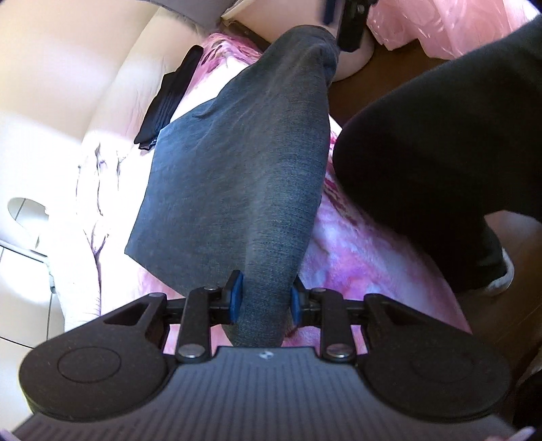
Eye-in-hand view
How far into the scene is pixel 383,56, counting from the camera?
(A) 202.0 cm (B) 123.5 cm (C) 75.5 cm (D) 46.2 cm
C
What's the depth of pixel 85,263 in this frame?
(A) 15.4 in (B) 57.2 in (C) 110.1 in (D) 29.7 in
D
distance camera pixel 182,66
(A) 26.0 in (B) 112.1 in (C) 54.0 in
A
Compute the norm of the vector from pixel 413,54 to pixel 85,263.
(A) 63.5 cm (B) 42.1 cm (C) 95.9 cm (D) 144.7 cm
D
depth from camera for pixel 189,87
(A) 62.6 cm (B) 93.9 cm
A
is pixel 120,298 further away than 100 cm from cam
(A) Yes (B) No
B
